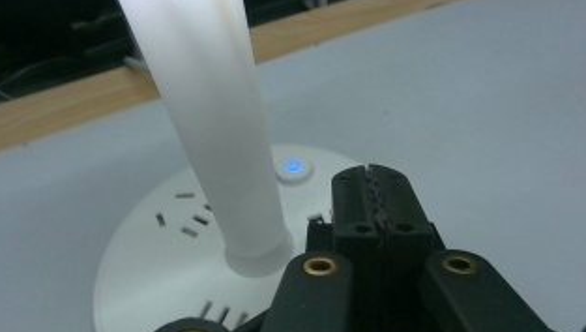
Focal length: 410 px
- Tell me how far it is between the spot at pixel x=352, y=32 and the spot at pixel x=289, y=231. Give it in cm. Roughly is fine. Digits only.
= 22
- Along the viewing direction, how far away is the spot at pixel x=23, y=115 (cm)? Roughly is fine. Digits only.
= 30
- Distance of the spot at pixel x=352, y=32 from the lens (cm)? Roughly is fine. Digits only.
= 32
- Under 20 centimetres from the camera, the spot at pixel x=289, y=231? (Y/N)
= Y
- How much larger is the depth of the spot at pixel x=70, y=130 than that of the spot at pixel x=431, y=293 (cm)? Roughly is fine. Digits only.
= 19
- The spot at pixel x=476, y=29 is how far from the camera (cm)? Roughly is fine. Digits only.
= 30
- What distance separates the spot at pixel x=19, y=40 from the spot at pixel x=431, y=293 (cm)? Roughly is fine. Digits only.
= 181
- How far is the spot at pixel x=19, y=40 from where the picture was taken (cm)? Roughly is fine. Digits only.
= 152
